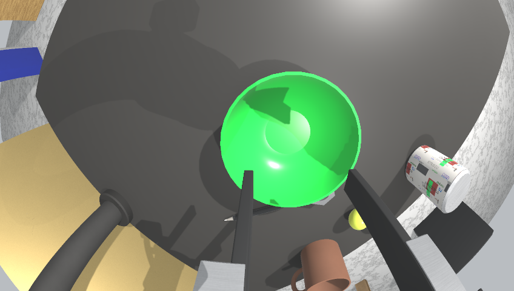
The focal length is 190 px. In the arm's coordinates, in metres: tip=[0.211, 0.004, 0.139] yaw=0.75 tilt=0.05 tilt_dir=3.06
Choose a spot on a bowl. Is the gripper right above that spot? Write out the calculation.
Bowl: at (291, 138)
Where the gripper would land: (286, 134)
Offset right in the picture: about 0.007 m
Offset up in the picture: about -0.006 m
Picture right, in the arm's axes = (cos(yaw), sin(yaw)) = (cos(0.75), sin(0.75)) = (0.732, 0.682)
Picture up, in the arm's axes = (-sin(yaw), cos(yaw)) = (-0.682, 0.732)
Move = offset right * picture right + offset up * picture up = 0.007 * (0.732, 0.682) + (-0.006) * (-0.682, 0.732) = (0.009, 0.000) m
Target = tip + move = (0.211, 0.004) + (0.009, 0.000) = (0.220, 0.004) m
Length of the move = sqrt(0.009^2 + 0.000^2) = 0.009 m
Lined up (within 0.02 m)? 0.009 < 0.02, so yes
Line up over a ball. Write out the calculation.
Ball: at (356, 220)
Where the gripper would land: (286, 134)
Offset right in the picture: about 0.123 m
Offset up in the picture: about -0.134 m
Picture right, in the arm's axes = (cos(yaw), sin(yaw)) = (cos(0.75), sin(0.75)) = (0.732, 0.682)
Picture up, in the arm's axes = (-sin(yaw), cos(yaw)) = (-0.682, 0.732)
Move = offset right * picture right + offset up * picture up = 0.123 * (0.732, 0.682) + (-0.134) * (-0.682, 0.732) = (0.181, -0.014) m
Target = tip + move = (0.211, 0.004) + (0.181, -0.014) = (0.392, -0.010) m
Length of the move = sqrt(0.181^2 + (-0.014)^2) = 0.182 m
Lined up before moving (within 0.02 m)? 0.182 >= 0.02, so no
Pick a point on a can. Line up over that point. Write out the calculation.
Can: at (438, 177)
Where the gripper would land: (286, 134)
Offset right in the picture: about 0.223 m
Offset up in the picture: about -0.035 m
Picture right, in the arm's axes = (cos(yaw), sin(yaw)) = (cos(0.75), sin(0.75)) = (0.732, 0.682)
Picture up, in the arm's axes = (-sin(yaw), cos(yaw)) = (-0.682, 0.732)
Move = offset right * picture right + offset up * picture up = 0.223 * (0.732, 0.682) + (-0.035) * (-0.682, 0.732) = (0.187, 0.126) m
Target = tip + move = (0.211, 0.004) + (0.187, 0.126) = (0.398, 0.130) m
Length of the move = sqrt(0.187^2 + 0.126^2) = 0.225 m
Lined up before moving (within 0.02 m)? 0.225 >= 0.02, so no
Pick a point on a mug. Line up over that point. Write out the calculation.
Mug: at (322, 267)
Where the gripper would land: (286, 134)
Offset right in the picture: about 0.075 m
Offset up in the picture: about -0.210 m
Picture right, in the arm's axes = (cos(yaw), sin(yaw)) = (cos(0.75), sin(0.75)) = (0.732, 0.682)
Picture up, in the arm's axes = (-sin(yaw), cos(yaw)) = (-0.682, 0.732)
Move = offset right * picture right + offset up * picture up = 0.075 * (0.732, 0.682) + (-0.210) * (-0.682, 0.732) = (0.198, -0.103) m
Target = tip + move = (0.211, 0.004) + (0.198, -0.103) = (0.409, -0.099) m
Length of the move = sqrt(0.198^2 + (-0.103)^2) = 0.223 m
Lined up before moving (within 0.02 m)? 0.223 >= 0.02, so no
